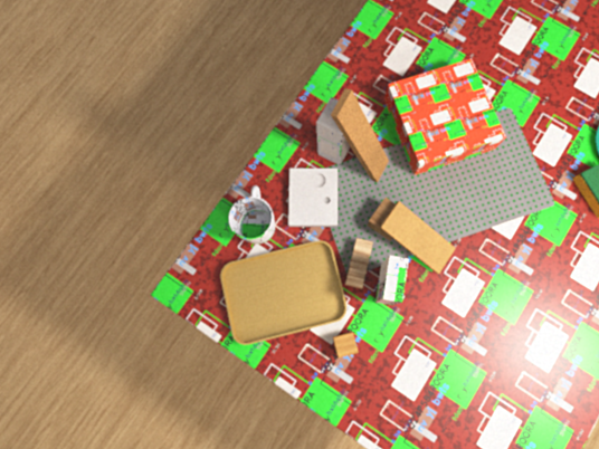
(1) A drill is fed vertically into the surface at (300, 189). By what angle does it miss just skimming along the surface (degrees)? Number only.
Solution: 90
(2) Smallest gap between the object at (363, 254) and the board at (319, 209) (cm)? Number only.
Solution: 4.1
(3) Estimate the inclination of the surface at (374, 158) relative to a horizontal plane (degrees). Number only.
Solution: 65
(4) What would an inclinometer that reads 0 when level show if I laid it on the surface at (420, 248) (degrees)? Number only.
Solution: 21
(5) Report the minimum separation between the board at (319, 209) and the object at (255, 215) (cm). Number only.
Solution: 2.5
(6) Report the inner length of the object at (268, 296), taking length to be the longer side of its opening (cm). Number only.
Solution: 19.5
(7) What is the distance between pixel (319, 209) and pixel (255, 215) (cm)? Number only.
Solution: 11.8
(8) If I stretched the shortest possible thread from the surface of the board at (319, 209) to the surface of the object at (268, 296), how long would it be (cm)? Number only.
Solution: 2.9
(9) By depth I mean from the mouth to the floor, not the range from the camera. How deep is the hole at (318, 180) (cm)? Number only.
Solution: 0.6
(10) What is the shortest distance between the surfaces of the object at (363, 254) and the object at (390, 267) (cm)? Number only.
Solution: 2.5
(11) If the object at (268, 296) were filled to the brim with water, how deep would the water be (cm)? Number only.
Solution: 1.6
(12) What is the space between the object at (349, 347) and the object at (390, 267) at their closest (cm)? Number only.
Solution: 6.6
